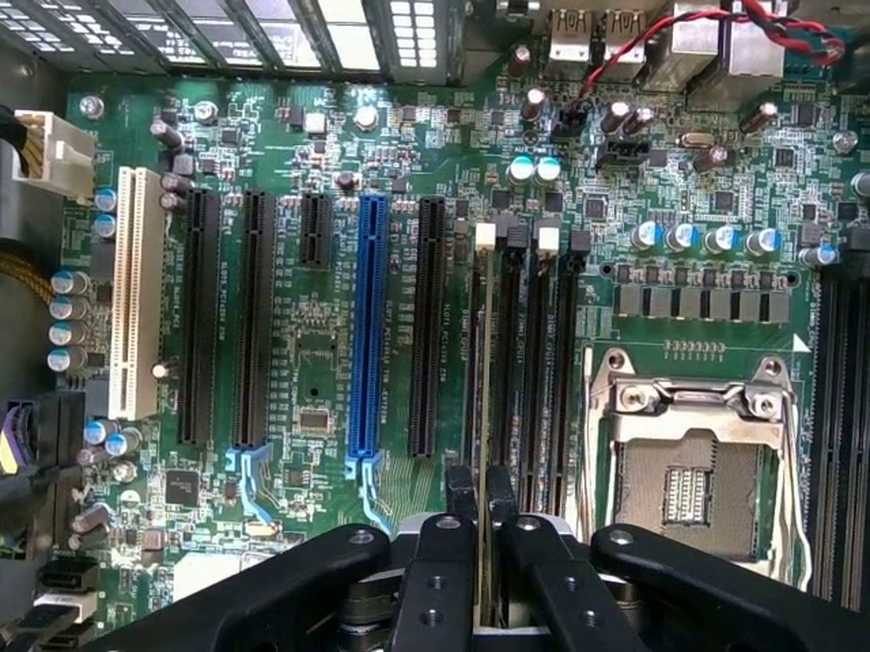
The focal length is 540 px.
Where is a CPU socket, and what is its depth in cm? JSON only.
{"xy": [688, 476], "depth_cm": 18.8}
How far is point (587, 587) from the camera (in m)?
0.084
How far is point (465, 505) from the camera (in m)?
0.129
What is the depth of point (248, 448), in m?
0.183
